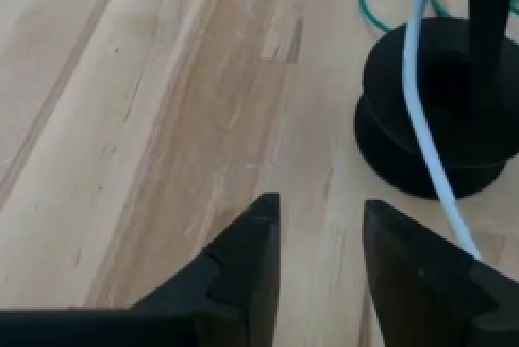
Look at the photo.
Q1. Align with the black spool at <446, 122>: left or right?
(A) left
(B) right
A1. B

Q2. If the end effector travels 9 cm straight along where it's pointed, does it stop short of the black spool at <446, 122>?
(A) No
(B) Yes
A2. A

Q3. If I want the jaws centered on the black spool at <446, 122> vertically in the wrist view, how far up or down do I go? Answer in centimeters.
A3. 0.3 cm up

